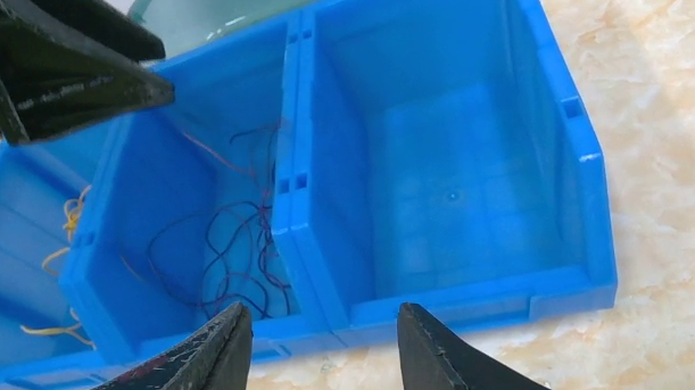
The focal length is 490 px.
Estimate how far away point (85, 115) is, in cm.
25.7
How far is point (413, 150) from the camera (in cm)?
40.3
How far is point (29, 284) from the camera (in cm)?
43.0
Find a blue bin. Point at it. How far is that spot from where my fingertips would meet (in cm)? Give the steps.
Where the fingertips would meet: at (326, 311), depth ≈ 14.9 cm
Blue bin: at (447, 205), depth ≈ 36.2 cm
Forward = object depth - fingertip depth = 36.2 - 14.9 = 21.3 cm
Right of the fingertips ≈ 8.4 cm
Down from the fingertips ≈ -4.8 cm
Straight-line distance = sqrt(forward^2 + right^2 + down^2) = sqrt(21.3^2 + 8.4^2 + (-4.8)^2) = 23.4 cm
